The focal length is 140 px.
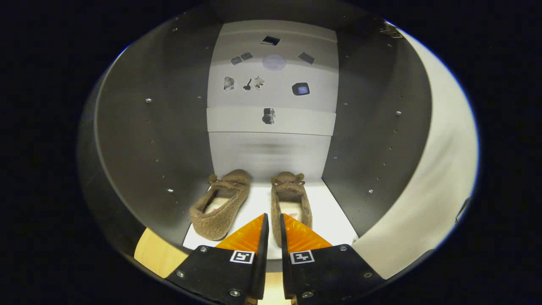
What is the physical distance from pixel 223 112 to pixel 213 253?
353mm

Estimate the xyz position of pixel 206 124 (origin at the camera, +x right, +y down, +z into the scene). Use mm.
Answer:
(-186, -103, 333)

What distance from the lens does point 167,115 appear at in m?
0.167

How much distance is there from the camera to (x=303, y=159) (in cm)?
40.7

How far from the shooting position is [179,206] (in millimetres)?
207

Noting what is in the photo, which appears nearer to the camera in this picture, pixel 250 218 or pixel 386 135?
pixel 386 135

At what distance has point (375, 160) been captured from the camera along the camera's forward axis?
0.681 ft

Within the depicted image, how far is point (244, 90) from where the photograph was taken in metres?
0.311

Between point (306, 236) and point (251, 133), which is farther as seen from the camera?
point (251, 133)

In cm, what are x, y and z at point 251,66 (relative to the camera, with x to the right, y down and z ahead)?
(-6.1, -27.3, 28.3)

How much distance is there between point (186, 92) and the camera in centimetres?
20.7

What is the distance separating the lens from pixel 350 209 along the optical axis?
271 millimetres

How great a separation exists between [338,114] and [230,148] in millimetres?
320

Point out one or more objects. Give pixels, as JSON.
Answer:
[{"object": "shoe cabinet", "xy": [147, 140]}]

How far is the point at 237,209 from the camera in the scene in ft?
0.833

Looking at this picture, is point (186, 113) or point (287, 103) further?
point (287, 103)

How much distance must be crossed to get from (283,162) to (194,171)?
24.7 cm

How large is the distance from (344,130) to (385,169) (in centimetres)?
16.6
